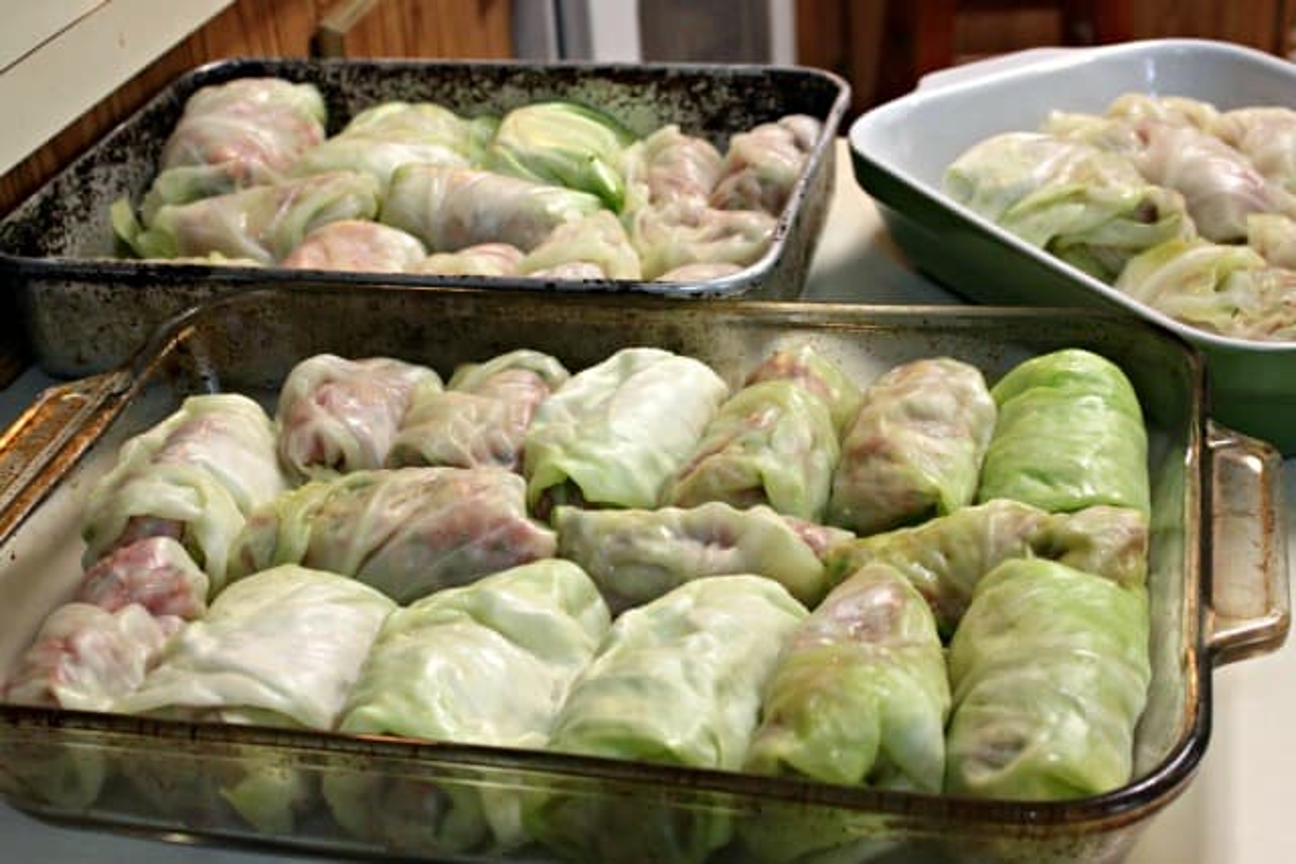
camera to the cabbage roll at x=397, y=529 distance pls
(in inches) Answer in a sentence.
The distance from the camera to the cabbage roll at x=397, y=529 comes out to 35.1 inches.
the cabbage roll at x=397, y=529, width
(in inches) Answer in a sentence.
The true width of the cabbage roll at x=397, y=529 is 1.8 inches.
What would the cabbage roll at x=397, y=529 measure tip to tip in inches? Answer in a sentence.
A ruler laid along the cabbage roll at x=397, y=529 would read about 4.1 inches.
